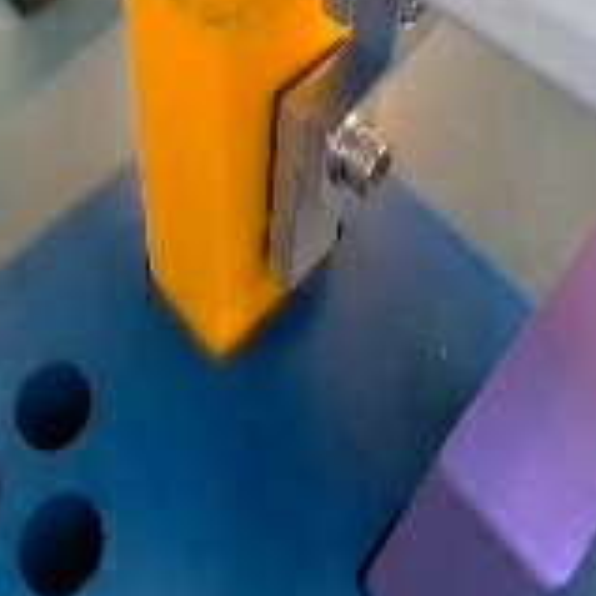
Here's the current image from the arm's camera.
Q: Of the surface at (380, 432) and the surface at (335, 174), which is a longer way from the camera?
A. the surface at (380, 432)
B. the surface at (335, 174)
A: A
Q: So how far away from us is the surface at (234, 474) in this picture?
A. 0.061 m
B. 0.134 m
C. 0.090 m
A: B
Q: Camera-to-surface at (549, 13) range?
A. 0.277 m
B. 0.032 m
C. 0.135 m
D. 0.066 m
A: D
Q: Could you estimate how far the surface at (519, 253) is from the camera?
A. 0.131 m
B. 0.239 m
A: B
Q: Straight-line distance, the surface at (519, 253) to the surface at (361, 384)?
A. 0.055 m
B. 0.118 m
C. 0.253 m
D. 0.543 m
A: B
